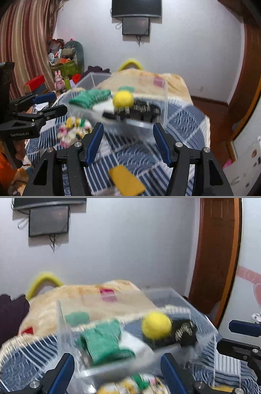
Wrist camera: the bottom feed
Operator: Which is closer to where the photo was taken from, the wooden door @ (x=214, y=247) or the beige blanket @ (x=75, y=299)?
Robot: the beige blanket
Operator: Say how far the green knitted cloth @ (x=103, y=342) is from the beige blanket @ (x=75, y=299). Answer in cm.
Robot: 11.4 cm
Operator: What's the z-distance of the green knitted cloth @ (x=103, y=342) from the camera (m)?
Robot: 0.192 m
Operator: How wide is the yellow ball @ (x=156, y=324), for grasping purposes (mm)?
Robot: 50 mm
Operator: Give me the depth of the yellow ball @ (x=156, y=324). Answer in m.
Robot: 0.222 m
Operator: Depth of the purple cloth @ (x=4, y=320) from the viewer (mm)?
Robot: 531 mm
